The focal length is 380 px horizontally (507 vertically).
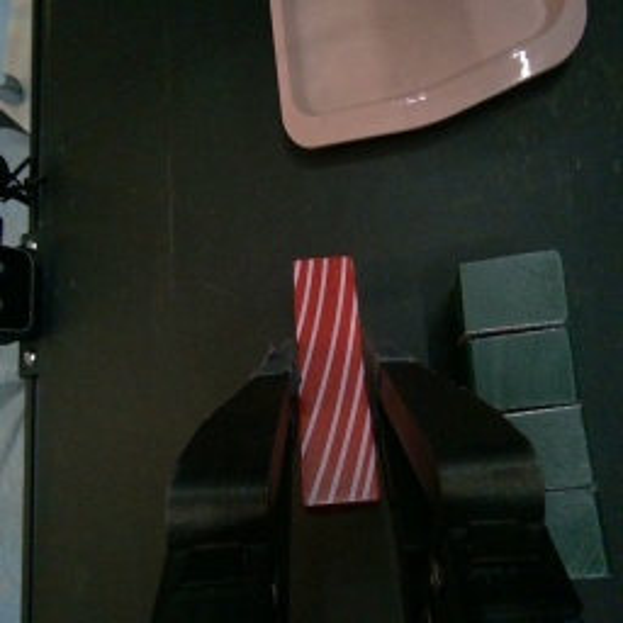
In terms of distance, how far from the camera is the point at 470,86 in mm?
185

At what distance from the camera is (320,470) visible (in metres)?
0.11

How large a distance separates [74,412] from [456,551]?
226 millimetres

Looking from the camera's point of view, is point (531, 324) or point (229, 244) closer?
point (531, 324)

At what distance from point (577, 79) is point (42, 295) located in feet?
1.02

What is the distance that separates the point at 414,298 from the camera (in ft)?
0.60

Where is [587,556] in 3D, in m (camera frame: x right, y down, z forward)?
(0.092, 0.062, 0.127)

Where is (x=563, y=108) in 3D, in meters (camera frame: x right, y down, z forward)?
(0.120, -0.072, 0.181)

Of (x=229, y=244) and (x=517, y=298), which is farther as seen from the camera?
(x=229, y=244)

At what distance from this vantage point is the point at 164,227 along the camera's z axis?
227 millimetres

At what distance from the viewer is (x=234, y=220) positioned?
21.6 centimetres

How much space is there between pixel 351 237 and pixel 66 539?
0.20 metres

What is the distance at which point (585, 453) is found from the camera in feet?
0.43

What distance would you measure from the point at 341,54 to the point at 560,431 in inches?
6.87

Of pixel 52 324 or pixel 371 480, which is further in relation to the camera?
pixel 52 324

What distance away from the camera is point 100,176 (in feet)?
0.81

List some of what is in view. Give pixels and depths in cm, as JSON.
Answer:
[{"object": "salmon", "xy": [334, 385], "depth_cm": 11.7}]

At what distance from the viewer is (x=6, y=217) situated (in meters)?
0.24
